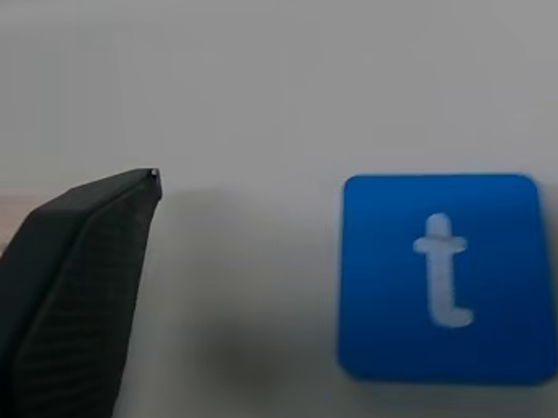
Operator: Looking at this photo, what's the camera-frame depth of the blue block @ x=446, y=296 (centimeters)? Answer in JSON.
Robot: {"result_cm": 9.3}
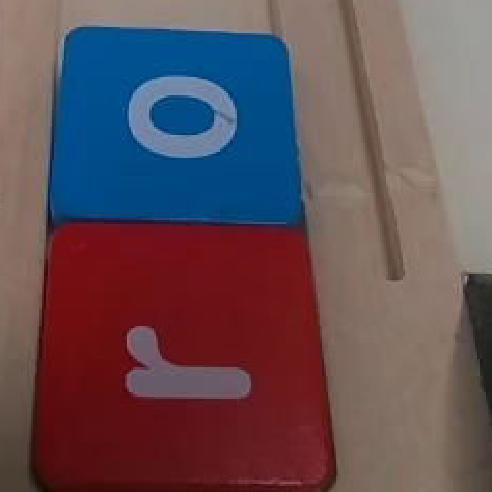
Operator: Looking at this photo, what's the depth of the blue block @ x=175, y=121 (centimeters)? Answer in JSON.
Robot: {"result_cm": 10.6}
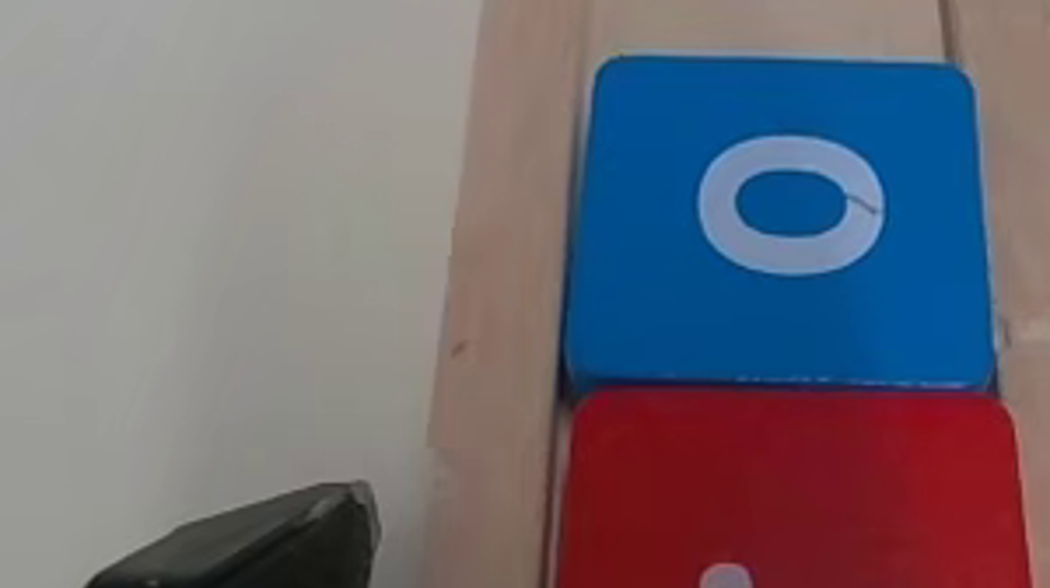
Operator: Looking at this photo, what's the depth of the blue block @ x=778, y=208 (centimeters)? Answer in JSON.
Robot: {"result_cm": 9.6}
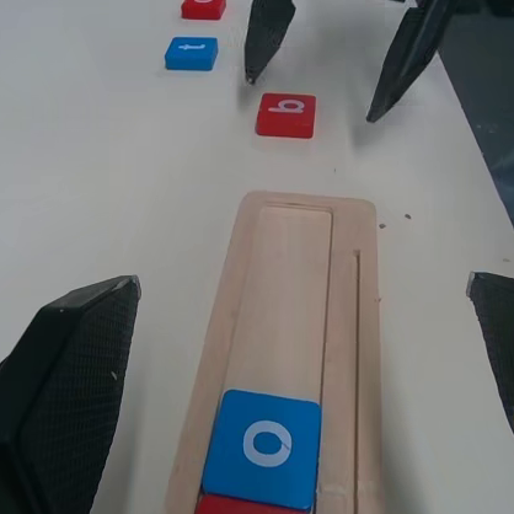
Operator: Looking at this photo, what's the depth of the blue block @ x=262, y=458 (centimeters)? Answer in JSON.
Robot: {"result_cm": 12.5}
